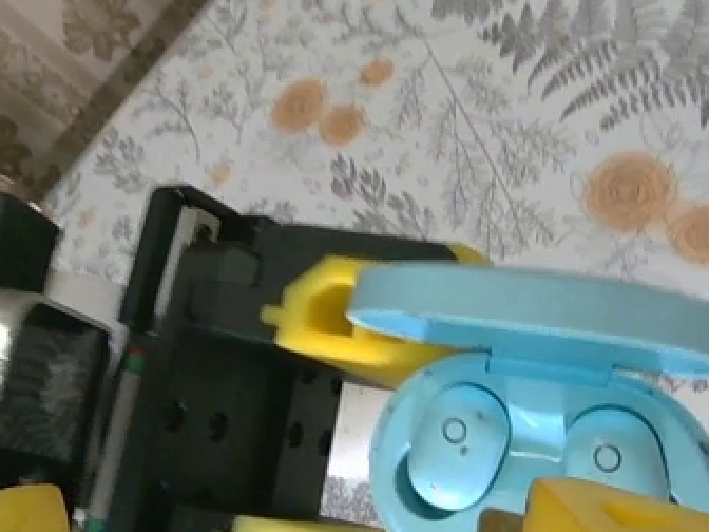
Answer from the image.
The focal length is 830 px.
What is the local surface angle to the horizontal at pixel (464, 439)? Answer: roughly 9°
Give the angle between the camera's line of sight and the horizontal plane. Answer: roughly 53°
